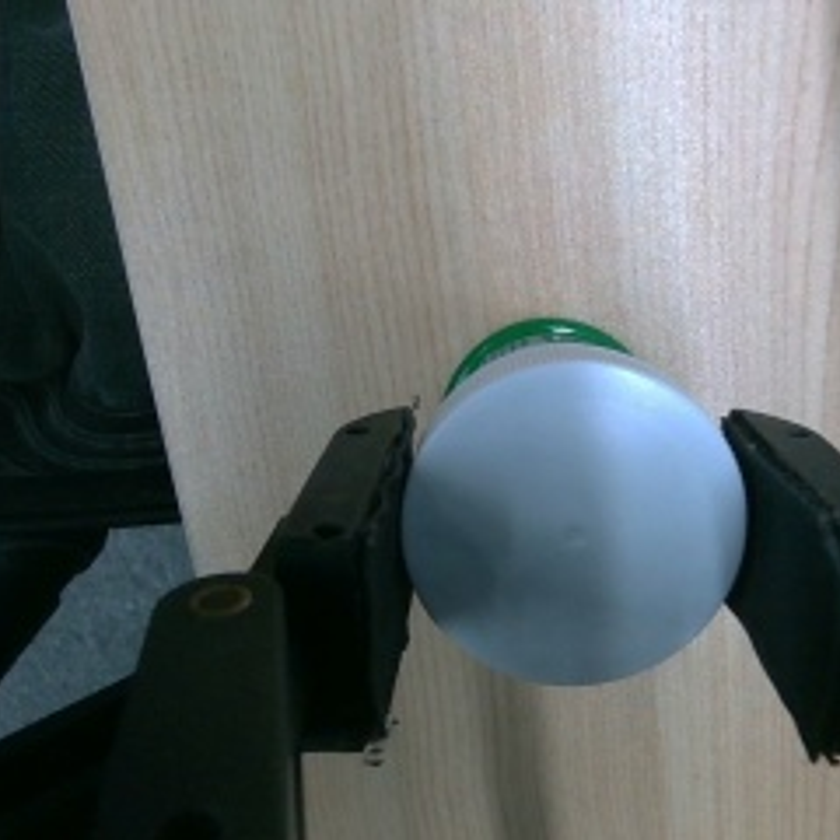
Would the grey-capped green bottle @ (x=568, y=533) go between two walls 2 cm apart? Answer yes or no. no
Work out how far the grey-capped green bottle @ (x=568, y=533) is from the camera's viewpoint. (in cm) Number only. 8.2
